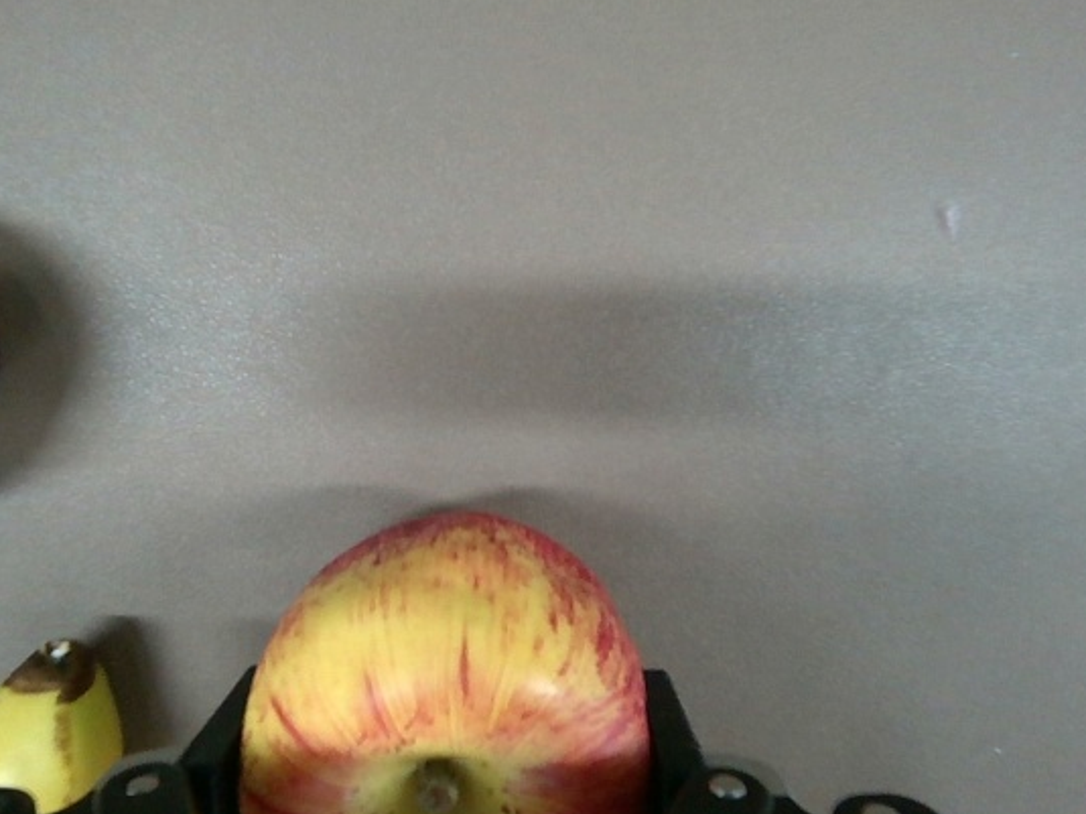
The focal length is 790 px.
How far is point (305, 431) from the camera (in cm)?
17.7
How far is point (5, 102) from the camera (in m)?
0.164
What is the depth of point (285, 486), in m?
0.178
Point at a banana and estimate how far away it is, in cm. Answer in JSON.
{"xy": [41, 735], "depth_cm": 15.1}
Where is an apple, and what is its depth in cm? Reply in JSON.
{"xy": [447, 721], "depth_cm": 11.3}
